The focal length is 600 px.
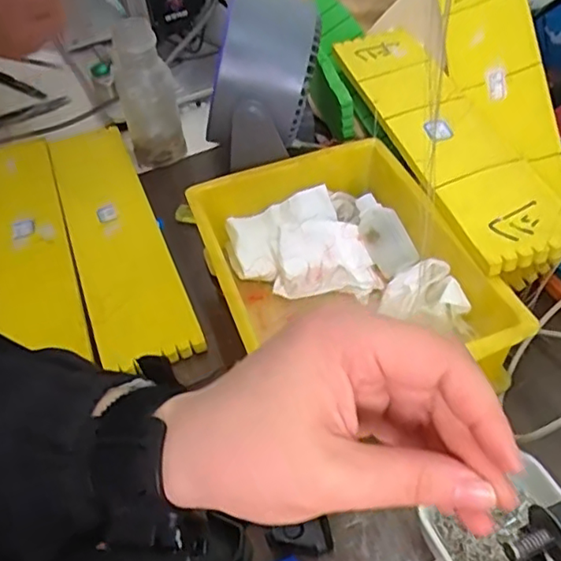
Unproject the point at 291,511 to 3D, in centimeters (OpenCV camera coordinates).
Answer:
(0.4, 8.3, 21.5)

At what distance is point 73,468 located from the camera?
23.8 cm

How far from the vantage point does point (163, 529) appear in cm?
24.1

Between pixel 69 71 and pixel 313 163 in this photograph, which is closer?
pixel 313 163

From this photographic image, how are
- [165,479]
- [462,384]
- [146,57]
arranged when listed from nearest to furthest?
[462,384], [165,479], [146,57]

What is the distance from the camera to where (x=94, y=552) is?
0.246 metres

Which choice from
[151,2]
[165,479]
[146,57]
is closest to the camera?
[165,479]

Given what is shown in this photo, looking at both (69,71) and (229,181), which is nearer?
(229,181)

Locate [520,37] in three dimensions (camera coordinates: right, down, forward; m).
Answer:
(0.221, -0.224, 0.553)

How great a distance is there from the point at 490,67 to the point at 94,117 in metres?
0.441

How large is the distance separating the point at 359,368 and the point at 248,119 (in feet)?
1.229

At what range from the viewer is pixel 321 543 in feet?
1.196

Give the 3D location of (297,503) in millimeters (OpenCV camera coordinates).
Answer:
(6, 80, 214)

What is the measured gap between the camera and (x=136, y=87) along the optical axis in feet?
2.019

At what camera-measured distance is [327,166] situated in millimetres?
536

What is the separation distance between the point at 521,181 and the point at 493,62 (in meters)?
0.162

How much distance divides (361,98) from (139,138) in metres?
0.242

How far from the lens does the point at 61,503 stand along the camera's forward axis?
9.61 inches

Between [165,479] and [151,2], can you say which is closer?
[165,479]

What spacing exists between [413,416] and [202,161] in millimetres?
506

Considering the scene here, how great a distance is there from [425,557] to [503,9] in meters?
0.497

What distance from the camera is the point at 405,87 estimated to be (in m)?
0.575

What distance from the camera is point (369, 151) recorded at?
0.533m
